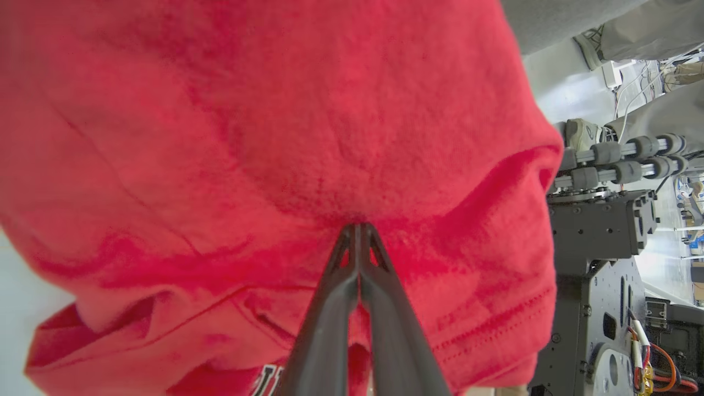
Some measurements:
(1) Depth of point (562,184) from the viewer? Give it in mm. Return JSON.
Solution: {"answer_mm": 234}
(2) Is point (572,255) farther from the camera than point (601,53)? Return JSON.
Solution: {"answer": false}
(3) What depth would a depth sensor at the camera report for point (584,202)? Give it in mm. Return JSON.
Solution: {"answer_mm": 247}
